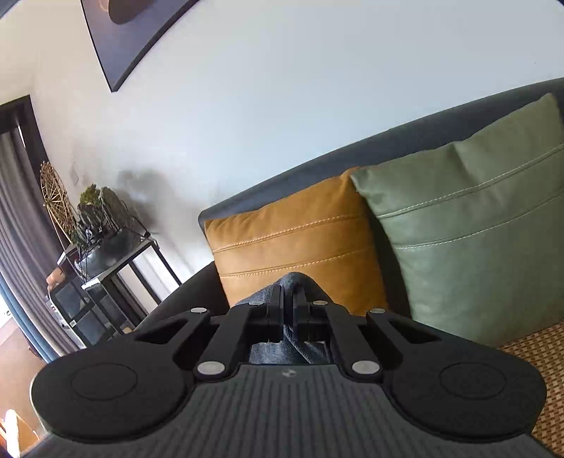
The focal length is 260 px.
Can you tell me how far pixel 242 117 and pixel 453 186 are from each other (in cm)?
54.1

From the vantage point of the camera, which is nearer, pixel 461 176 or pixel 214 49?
pixel 461 176

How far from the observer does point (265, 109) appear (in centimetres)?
62.6

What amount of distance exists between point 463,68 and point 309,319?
58.4cm

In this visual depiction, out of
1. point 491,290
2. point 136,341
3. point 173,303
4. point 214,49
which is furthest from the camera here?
point 173,303

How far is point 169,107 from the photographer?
722 mm

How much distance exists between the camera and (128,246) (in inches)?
32.67

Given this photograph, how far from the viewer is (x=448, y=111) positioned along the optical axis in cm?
43.9

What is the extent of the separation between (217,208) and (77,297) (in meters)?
1.13

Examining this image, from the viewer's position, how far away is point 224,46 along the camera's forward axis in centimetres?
57.9

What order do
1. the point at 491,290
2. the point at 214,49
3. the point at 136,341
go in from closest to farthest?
the point at 136,341
the point at 491,290
the point at 214,49

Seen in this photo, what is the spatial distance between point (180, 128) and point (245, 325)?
0.82 m

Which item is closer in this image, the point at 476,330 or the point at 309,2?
the point at 476,330

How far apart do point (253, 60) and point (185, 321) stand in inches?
26.78

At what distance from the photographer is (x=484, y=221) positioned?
0.33 meters

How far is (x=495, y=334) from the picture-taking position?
354 mm

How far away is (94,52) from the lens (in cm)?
68.9

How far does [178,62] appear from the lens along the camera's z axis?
0.64m

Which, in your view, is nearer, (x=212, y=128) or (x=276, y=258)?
(x=276, y=258)

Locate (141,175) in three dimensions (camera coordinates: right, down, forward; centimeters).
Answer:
(-56.9, -20.8, 89.6)

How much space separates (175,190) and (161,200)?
97mm

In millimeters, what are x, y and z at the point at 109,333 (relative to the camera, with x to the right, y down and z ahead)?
(-1030, 596, 1182)

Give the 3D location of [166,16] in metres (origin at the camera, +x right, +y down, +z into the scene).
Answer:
(-0.377, -0.657, 0.554)
